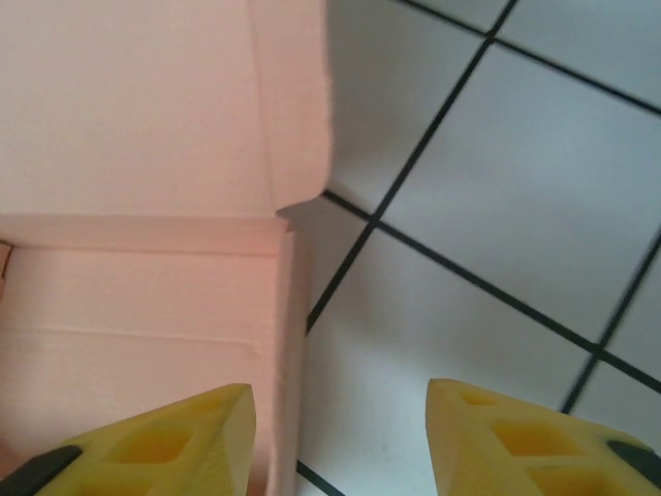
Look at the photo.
**Question:** If I'm looking through this camera, how far away is pixel <358, 148>? Report lengths in cm.
**Answer:** 18.2

**Question:** Which is farther away in this picture, pixel <524, 198> or pixel <334, 24>?
**Answer:** pixel <334, 24>

**Question:** Is pixel <261, 464> at less than 7 centimeters from the camera? True or false?
**Answer:** False.

**Question:** Checking: how far is pixel <286, 407> from my camera right now? Report lengths in cm.
**Answer:** 16.0

**Question:** the depth at pixel <359, 451>? Report lengths in cm.
**Answer:** 15.8

**Question:** What's the length of the vector from pixel <261, 464> to pixel <161, 475>? Report lengths in cm.
**Answer:** 11.8

